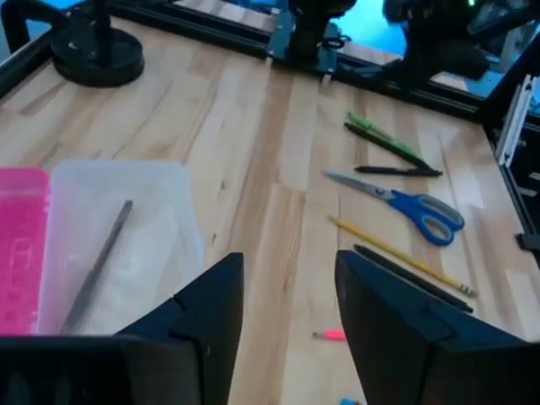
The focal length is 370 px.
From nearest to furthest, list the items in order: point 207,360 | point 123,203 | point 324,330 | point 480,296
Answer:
point 207,360 < point 324,330 < point 123,203 < point 480,296

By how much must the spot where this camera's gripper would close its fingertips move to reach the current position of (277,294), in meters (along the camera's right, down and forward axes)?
(0.000, 0.072, 0.257)

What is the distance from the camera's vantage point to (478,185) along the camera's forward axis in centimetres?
57.1

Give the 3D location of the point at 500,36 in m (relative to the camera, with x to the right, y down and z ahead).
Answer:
(0.372, -0.269, 0.599)

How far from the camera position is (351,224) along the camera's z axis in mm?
452

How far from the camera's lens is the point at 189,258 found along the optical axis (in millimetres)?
365

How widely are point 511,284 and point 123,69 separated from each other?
583mm

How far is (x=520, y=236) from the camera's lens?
0.506 metres

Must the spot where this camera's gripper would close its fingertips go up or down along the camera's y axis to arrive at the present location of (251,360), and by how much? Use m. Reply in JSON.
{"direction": "down", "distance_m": 0.119}

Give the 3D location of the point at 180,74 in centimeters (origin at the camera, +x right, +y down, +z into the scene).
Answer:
(-14.1, -20.1, 57.0)

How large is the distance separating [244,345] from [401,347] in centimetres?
28.1

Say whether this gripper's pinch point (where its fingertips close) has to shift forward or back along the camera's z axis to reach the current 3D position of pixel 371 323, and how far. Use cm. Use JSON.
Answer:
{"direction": "back", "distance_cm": 2.9}

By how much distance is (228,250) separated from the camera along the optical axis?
0.386 meters

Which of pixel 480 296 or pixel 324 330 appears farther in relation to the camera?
pixel 480 296

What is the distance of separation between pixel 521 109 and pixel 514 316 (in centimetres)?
37.9

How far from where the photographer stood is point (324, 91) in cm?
63.9

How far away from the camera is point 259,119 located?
0.543 meters

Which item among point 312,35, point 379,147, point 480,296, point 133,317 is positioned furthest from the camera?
point 312,35

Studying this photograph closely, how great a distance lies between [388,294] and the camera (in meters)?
0.077

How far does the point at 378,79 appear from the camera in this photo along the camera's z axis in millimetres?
668

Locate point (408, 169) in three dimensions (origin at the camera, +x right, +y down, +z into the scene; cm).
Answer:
(20.5, -4.9, 54.6)

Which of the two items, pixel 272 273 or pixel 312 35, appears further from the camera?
pixel 312 35

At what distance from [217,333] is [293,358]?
286 millimetres

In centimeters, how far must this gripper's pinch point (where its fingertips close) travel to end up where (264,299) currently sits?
26.1

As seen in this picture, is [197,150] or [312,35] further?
[312,35]

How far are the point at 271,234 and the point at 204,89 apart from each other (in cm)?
27.8

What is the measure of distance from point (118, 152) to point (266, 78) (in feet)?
0.974
